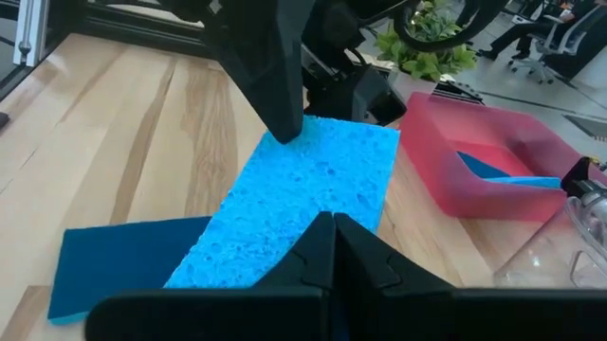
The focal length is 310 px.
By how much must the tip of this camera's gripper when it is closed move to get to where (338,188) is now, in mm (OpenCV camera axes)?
(3, -12, 15)

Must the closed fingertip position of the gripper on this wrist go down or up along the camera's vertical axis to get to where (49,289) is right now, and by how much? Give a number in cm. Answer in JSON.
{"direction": "down", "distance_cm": 6.4}

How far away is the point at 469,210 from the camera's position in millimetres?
372

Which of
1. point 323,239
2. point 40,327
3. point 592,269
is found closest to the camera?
point 323,239

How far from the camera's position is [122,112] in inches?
15.51

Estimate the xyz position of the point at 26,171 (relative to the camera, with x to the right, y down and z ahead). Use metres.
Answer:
(-0.259, -0.001, 0.284)

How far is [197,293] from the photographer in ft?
0.115

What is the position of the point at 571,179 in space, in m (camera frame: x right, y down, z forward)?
(0.274, 0.007, 0.311)

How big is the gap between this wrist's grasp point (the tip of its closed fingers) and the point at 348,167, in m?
0.031

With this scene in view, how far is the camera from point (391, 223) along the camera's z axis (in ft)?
1.147

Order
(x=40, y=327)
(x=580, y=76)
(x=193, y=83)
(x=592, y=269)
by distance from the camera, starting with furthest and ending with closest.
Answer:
1. (x=580, y=76)
2. (x=193, y=83)
3. (x=592, y=269)
4. (x=40, y=327)

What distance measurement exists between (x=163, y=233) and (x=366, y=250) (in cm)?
22.8

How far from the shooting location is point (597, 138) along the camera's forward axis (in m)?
3.063

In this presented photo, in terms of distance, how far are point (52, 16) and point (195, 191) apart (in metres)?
0.354

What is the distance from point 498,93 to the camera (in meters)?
3.426

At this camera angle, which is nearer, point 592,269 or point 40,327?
point 40,327

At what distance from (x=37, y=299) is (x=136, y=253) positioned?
64 millimetres

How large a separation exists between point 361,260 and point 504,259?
1.170ft

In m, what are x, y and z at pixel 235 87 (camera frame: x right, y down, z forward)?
(-0.112, -0.141, 0.505)

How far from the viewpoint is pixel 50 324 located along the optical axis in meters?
0.200

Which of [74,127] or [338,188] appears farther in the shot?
[74,127]

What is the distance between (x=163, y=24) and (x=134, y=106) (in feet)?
0.662

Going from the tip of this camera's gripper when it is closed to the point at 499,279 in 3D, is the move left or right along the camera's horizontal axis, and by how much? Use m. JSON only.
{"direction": "right", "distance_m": 0.192}

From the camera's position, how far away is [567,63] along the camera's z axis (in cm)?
400.0

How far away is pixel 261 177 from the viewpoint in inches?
5.05

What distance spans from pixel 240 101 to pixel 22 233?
30.9 centimetres

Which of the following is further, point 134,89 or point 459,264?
point 134,89
